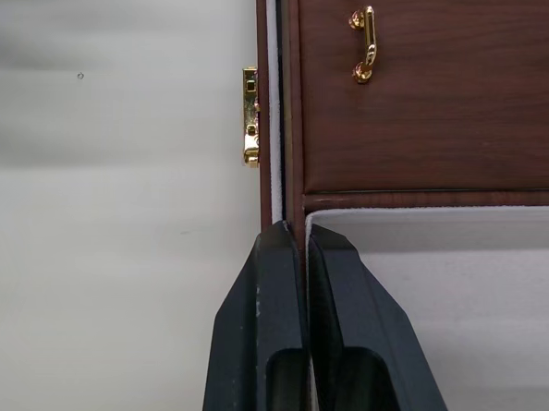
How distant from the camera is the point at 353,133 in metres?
0.091

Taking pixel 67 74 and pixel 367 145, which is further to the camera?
pixel 67 74

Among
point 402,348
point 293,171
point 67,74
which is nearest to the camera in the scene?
point 402,348

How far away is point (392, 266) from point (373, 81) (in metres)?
0.052

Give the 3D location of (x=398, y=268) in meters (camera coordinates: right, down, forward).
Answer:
(0.036, 0.018, 0.105)

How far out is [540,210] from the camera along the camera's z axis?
10.3 cm

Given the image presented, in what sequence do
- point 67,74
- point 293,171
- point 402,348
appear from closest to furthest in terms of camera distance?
point 402,348
point 293,171
point 67,74

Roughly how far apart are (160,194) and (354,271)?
0.125 meters

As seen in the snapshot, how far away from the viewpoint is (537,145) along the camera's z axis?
0.305 ft

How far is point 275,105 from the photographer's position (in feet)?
0.349

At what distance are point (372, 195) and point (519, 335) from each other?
2.58 inches

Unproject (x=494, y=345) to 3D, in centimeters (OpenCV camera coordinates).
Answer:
(6.5, 4.1, 10.6)

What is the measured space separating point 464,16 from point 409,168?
48 millimetres

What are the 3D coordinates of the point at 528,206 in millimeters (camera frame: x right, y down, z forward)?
(64, 0, 91)

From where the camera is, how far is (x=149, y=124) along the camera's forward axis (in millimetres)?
180

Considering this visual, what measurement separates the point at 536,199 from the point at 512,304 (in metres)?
0.034

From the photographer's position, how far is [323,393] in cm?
6.7

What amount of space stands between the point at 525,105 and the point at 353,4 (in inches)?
2.06

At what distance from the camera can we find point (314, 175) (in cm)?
9.1

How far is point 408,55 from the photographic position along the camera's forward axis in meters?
0.093

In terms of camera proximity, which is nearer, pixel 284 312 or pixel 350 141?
pixel 284 312

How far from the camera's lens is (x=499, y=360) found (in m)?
0.105

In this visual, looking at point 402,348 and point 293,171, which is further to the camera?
point 293,171
